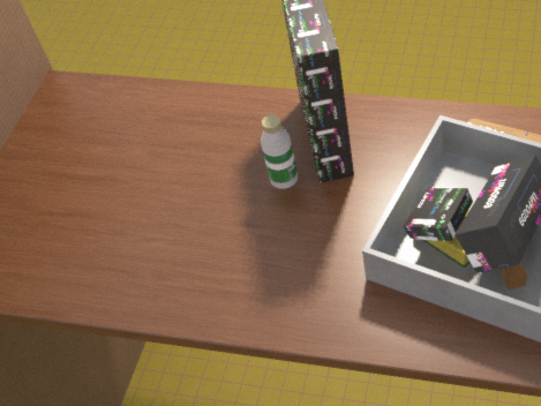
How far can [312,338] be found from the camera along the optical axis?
4.075ft

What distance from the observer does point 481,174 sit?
54.25 inches

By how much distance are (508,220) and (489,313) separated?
0.449 feet

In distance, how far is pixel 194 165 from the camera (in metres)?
1.501

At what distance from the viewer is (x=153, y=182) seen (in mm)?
1490

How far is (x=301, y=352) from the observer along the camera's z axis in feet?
4.037

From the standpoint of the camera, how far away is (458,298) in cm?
119.5

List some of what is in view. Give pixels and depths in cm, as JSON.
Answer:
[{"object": "cube", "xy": [515, 276], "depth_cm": 121.2}, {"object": "box", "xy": [438, 213], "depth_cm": 123.5}]

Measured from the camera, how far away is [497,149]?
1356mm

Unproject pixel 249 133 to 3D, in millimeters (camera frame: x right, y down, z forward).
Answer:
(-37, -126, 1530)

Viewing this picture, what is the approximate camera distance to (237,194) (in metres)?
1.443

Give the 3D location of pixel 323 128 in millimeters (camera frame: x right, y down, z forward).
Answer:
(84, -118, 1330)

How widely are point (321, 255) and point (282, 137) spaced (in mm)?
199
